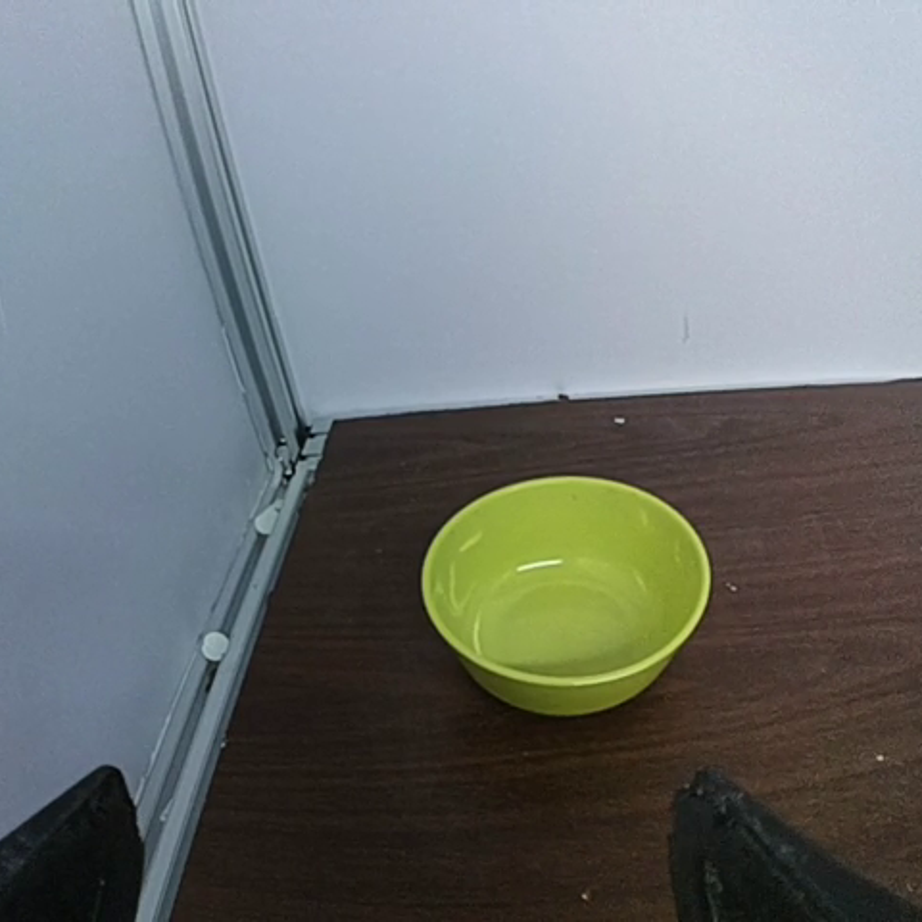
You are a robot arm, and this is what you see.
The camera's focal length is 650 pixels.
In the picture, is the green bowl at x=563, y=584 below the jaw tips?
No.
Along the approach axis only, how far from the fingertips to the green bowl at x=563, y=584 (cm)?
That'd be 17.8 cm.
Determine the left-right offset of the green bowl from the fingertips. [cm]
7.2 cm right or so.
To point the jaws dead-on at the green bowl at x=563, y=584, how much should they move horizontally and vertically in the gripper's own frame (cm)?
You'd move 7.2 cm right and 7.4 cm down.
